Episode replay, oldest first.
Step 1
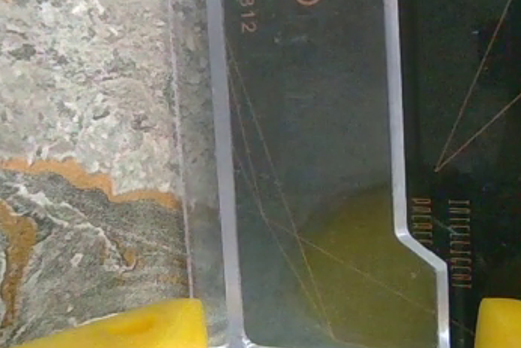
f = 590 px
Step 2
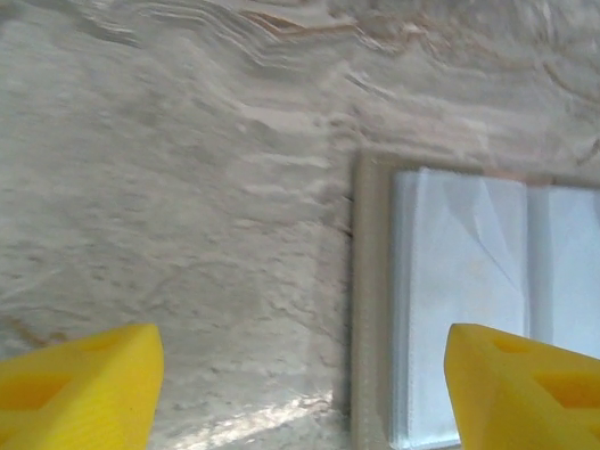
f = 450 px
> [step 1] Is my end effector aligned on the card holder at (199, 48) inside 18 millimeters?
nope
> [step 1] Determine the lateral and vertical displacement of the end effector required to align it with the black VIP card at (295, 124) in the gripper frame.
8 millimeters left and 25 millimeters up.
